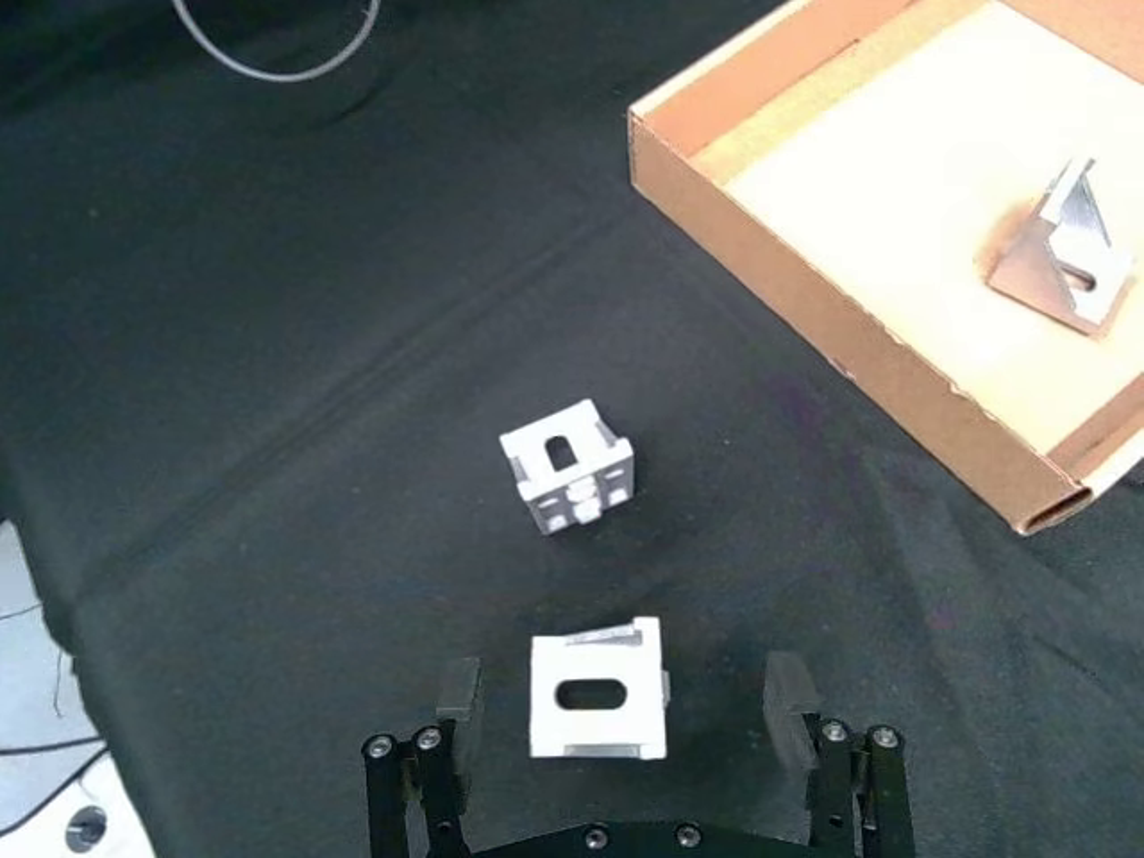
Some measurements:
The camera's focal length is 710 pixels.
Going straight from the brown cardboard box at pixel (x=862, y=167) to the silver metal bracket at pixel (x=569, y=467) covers 17.8 centimeters.
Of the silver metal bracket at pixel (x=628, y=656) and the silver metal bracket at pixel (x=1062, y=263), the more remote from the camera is the silver metal bracket at pixel (x=1062, y=263).
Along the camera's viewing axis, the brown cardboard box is 29.1 centimeters out.
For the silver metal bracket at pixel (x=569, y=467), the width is 3.5 centimeters.
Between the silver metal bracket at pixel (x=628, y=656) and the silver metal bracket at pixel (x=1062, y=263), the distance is 21.6 centimeters.
